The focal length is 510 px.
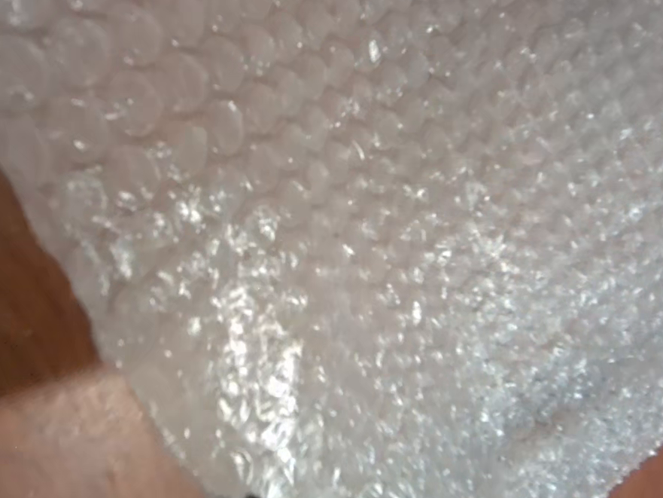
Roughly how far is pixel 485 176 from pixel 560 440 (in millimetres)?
104

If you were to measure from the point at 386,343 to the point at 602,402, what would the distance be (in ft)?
0.351

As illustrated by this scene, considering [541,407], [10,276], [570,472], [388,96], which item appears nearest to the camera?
[10,276]

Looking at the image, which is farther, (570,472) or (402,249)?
(570,472)

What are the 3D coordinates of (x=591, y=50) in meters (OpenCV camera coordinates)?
(0.072, -0.053, 0.157)

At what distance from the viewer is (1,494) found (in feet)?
0.366

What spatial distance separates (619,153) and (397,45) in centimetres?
9.0

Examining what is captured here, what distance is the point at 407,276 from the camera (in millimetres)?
141

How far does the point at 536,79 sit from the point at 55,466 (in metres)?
0.157

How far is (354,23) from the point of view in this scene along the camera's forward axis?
0.373 ft

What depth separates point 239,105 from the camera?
0.104 metres

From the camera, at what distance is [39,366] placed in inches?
4.29

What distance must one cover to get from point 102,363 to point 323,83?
8.1cm

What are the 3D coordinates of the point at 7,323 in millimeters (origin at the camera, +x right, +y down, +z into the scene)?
(-73, 16, 103)

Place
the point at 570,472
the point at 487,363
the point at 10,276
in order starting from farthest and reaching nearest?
the point at 570,472
the point at 487,363
the point at 10,276

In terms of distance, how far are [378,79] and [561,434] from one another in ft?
0.468

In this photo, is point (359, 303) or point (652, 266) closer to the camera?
point (359, 303)

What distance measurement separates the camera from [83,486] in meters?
0.121

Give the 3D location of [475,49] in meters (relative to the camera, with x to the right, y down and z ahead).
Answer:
(0.035, -0.048, 0.135)

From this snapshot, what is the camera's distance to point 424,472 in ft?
0.536

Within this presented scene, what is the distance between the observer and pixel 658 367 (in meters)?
0.219

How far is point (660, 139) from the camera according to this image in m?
0.183

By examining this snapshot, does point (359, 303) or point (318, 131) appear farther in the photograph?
point (359, 303)
